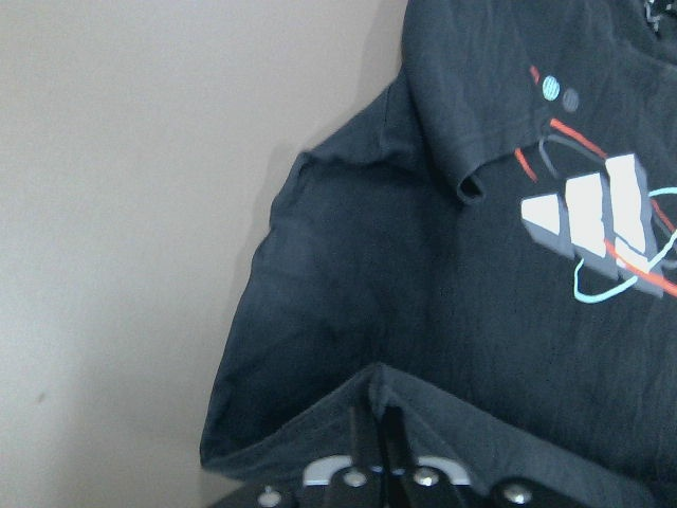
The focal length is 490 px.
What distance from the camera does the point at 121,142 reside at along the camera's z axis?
9.81 inches

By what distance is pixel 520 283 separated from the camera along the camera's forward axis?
1.039ft

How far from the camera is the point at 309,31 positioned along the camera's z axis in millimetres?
305

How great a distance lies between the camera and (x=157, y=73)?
0.26 m

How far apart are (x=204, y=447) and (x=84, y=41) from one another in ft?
0.69

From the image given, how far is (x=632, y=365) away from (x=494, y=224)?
14.1 centimetres

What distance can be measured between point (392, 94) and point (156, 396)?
219mm

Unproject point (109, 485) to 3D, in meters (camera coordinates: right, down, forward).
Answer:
(-0.104, 0.104, 0.223)

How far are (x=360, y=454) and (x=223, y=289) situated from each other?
0.505 feet

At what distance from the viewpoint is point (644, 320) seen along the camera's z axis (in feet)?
1.15

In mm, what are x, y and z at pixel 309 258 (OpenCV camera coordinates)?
(-16, 1, 267)

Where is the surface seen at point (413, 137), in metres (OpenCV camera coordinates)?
(0.045, -0.073, 0.302)

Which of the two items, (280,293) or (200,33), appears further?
(200,33)

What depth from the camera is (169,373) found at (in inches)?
9.51

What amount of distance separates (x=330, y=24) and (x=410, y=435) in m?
0.26

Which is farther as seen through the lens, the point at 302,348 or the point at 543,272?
the point at 543,272

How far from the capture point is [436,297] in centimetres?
29.5

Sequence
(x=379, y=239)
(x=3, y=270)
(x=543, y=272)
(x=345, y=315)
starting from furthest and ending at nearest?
(x=543, y=272)
(x=379, y=239)
(x=345, y=315)
(x=3, y=270)

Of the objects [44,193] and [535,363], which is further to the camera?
[535,363]

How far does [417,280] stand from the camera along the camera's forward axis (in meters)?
0.29

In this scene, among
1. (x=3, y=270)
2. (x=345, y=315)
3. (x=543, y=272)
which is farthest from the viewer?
(x=543, y=272)

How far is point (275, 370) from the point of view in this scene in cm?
24.6

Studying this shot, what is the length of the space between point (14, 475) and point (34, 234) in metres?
0.11
